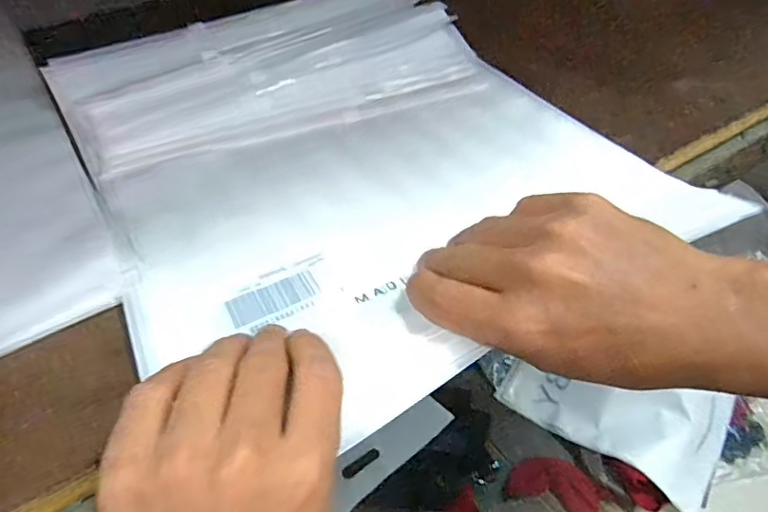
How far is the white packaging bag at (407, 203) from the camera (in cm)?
33.7
